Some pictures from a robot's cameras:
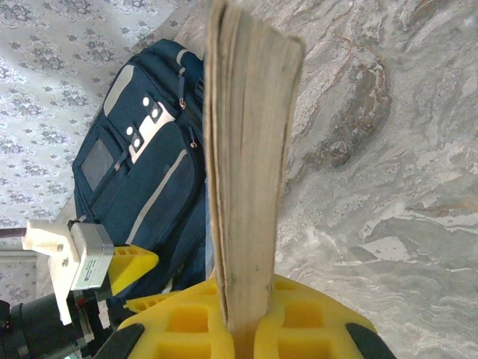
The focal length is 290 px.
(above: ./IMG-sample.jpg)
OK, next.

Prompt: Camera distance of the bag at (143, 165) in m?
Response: 0.436

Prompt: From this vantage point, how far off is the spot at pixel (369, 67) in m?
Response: 0.278

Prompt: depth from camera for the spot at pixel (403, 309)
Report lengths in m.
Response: 0.223

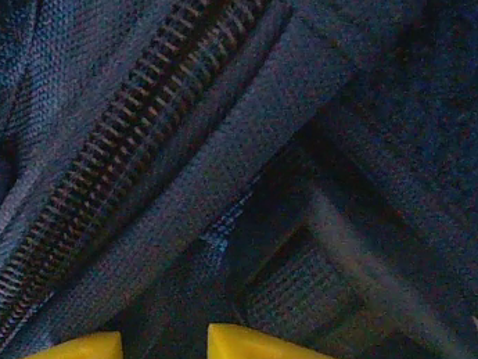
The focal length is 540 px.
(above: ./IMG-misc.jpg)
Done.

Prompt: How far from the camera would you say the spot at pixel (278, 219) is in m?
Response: 0.085

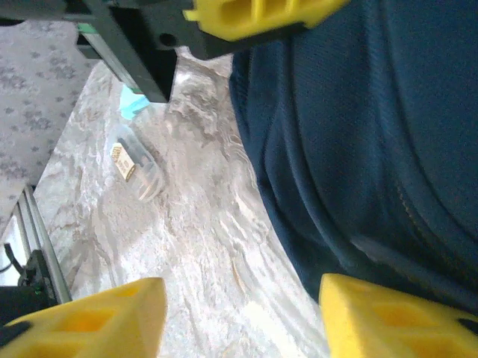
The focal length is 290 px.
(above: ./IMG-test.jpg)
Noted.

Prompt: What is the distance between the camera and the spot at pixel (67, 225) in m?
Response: 0.434

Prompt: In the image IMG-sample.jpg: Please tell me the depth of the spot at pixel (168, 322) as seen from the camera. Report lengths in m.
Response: 0.065

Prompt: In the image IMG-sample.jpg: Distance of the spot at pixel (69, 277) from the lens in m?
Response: 0.224

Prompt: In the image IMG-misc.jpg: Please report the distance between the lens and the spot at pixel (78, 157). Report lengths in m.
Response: 0.077

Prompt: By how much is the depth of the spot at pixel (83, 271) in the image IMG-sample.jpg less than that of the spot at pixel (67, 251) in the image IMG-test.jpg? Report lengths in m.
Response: 0.186

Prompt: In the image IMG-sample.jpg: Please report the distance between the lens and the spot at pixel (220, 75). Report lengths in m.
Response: 0.054

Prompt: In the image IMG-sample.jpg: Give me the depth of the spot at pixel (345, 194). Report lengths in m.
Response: 0.272

